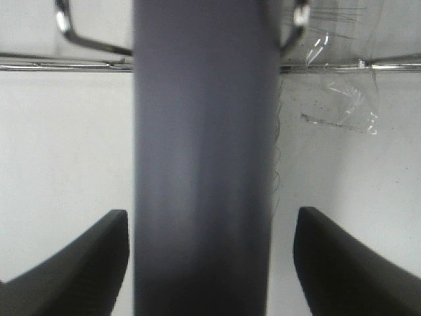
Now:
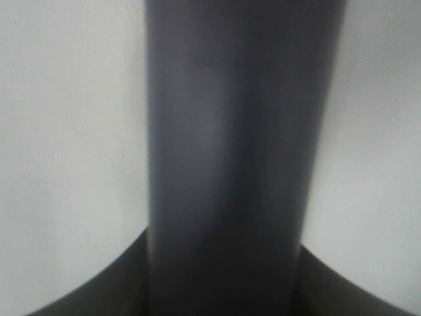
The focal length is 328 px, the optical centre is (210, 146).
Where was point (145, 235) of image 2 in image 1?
on the gripper
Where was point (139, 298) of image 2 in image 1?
on the gripper
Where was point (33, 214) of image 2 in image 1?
out of view
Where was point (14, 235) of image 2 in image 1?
out of view
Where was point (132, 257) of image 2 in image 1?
on the gripper
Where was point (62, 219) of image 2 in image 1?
out of view
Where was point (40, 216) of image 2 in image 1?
out of view
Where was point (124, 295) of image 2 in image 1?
on the gripper
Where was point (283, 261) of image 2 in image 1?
on the gripper
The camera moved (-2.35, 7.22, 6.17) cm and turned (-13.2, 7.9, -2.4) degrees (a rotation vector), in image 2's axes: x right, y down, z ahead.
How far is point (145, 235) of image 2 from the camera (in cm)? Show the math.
In image 1: it moves with the camera, so can't triangulate
Depth by eye ≈ 9.5 cm
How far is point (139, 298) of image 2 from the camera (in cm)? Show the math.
In image 1: it moves with the camera, so can't triangulate
Depth by eye ≈ 6.7 cm
